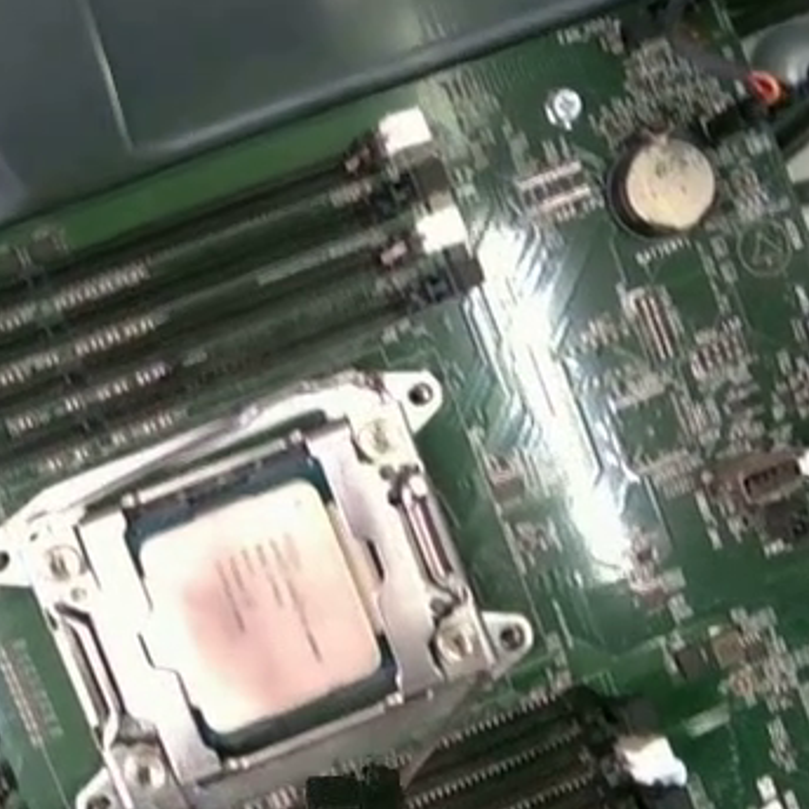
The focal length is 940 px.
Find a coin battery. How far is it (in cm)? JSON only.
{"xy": [659, 182], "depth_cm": 19.7}
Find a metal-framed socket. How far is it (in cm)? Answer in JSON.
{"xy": [417, 530], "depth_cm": 19.4}
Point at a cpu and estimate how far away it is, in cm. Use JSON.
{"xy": [262, 591], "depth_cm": 18.8}
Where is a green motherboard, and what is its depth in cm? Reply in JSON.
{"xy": [683, 415], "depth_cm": 20.5}
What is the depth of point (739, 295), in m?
0.206
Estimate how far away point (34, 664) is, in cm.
19.2
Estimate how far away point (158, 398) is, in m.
0.192
